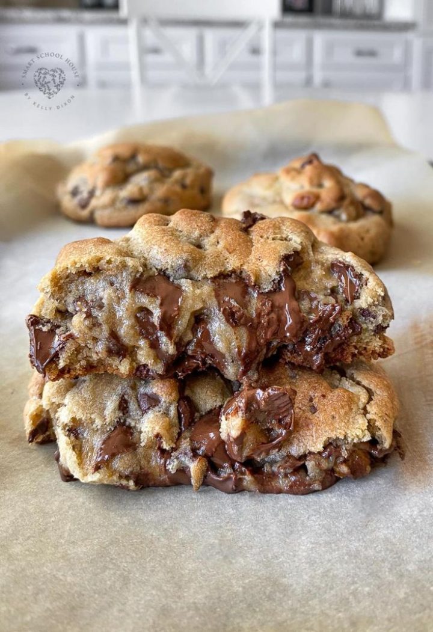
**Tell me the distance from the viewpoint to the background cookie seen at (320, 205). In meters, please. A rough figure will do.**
~0.45m

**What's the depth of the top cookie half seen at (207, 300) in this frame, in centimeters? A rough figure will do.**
~27cm

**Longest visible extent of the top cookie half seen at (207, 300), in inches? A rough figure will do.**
~4in

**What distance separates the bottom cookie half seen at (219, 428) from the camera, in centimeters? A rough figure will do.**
~27cm

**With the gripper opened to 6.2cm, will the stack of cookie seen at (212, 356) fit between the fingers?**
nope

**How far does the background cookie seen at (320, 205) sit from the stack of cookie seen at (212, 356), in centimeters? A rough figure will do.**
~19cm

